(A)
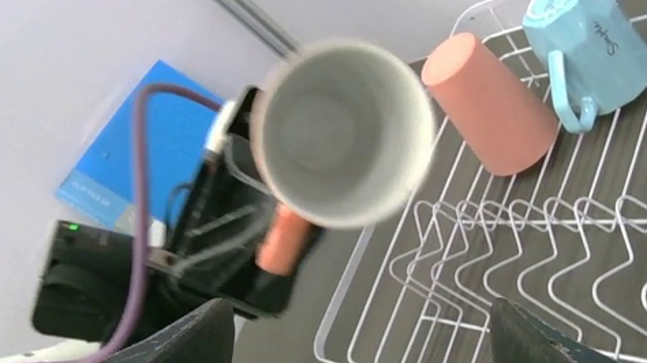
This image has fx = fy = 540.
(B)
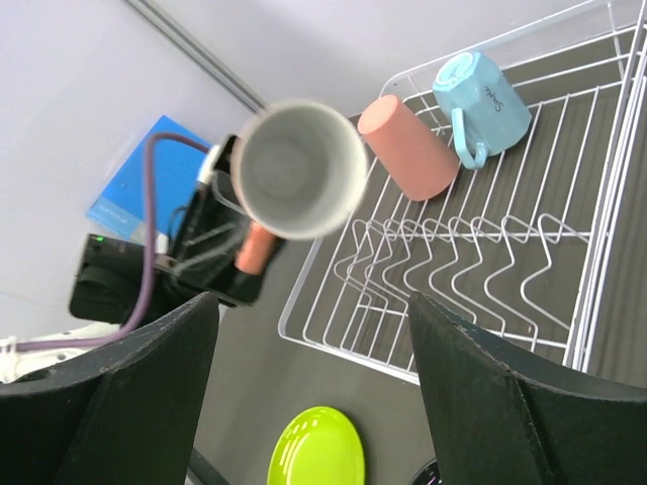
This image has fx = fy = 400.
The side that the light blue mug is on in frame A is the right.
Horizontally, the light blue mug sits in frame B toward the right.
